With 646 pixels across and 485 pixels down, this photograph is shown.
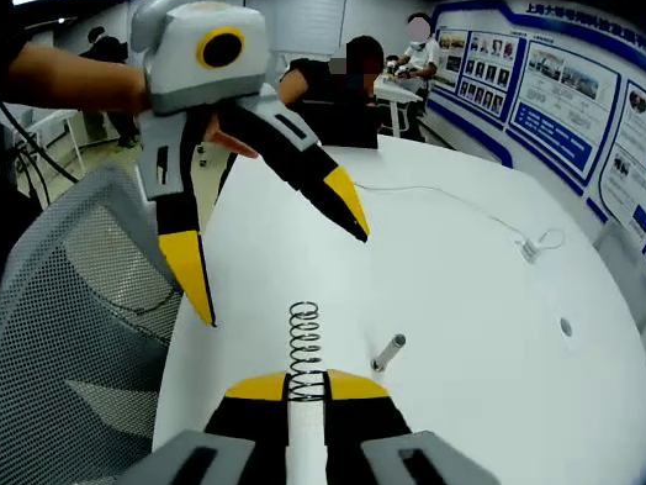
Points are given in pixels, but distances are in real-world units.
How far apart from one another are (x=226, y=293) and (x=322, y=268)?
12.1 centimetres

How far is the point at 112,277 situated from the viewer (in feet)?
0.658

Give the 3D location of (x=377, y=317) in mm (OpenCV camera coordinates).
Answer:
(62, 84, 278)

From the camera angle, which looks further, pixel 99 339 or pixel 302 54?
pixel 302 54

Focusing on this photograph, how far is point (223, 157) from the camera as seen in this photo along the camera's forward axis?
216.9cm

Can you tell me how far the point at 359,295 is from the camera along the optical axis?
29.8 cm

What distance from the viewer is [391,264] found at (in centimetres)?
34.3

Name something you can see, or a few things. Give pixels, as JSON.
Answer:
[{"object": "spring", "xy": [305, 344]}]

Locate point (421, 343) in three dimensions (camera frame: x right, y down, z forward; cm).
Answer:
(11.0, 11.1, 25.8)

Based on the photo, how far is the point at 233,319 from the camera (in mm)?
251

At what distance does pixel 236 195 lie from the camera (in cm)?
41.4

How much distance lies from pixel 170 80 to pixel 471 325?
378 mm

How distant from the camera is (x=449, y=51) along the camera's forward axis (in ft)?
9.205

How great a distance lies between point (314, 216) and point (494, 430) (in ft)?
1.258

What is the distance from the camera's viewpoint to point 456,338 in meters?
0.266

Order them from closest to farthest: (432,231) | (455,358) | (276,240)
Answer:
(455,358) < (276,240) < (432,231)

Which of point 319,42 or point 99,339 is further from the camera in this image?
point 319,42

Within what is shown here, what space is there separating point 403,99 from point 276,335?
2.155 metres
